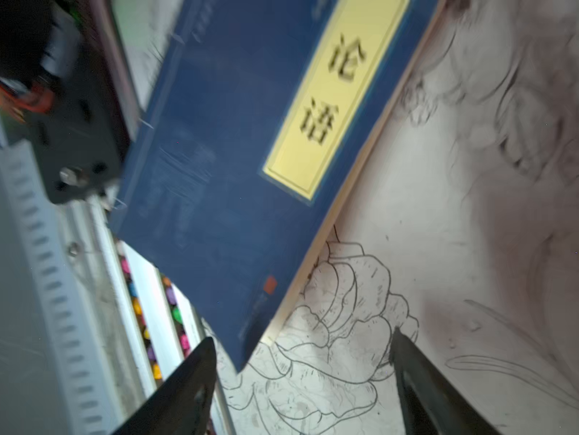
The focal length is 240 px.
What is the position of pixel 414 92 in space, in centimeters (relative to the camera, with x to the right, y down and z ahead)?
(6.5, -6.0, 12.1)

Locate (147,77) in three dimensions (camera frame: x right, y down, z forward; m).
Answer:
(-0.094, -0.087, 0.166)

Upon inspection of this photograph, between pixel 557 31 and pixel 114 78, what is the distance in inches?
9.91

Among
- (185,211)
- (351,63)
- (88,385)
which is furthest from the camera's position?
(88,385)

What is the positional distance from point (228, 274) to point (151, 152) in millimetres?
80

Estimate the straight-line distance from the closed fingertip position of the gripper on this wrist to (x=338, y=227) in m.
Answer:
0.065

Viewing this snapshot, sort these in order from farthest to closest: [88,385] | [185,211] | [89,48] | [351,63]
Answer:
1. [88,385]
2. [89,48]
3. [185,211]
4. [351,63]

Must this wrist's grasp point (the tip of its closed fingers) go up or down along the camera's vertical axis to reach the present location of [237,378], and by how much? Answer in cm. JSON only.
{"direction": "down", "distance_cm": 5.1}

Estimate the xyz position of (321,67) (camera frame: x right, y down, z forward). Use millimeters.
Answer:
(14, -62, 106)

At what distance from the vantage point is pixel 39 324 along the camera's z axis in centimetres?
20.7

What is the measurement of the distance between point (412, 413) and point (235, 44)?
16.1 centimetres

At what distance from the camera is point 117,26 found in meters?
0.170

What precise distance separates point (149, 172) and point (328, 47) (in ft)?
0.383

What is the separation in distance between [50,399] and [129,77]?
0.243 m

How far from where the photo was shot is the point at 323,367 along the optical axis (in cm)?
14.9

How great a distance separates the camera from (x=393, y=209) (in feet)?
0.424

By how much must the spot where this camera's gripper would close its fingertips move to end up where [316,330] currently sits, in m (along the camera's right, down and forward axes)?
(0.012, 0.015, 0.052)

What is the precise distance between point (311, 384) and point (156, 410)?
11.0 cm

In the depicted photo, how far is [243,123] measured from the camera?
0.123 meters

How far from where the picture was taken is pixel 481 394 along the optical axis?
125 millimetres

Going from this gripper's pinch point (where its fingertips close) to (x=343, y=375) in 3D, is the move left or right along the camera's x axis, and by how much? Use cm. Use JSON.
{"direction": "right", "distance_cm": 2.8}

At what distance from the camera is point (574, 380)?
113 mm

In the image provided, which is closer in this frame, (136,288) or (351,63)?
(351,63)

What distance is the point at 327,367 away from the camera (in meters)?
0.148

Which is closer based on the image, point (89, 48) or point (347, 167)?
point (347, 167)

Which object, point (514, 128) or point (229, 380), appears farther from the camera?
point (229, 380)

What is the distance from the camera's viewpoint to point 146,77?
16.6 centimetres
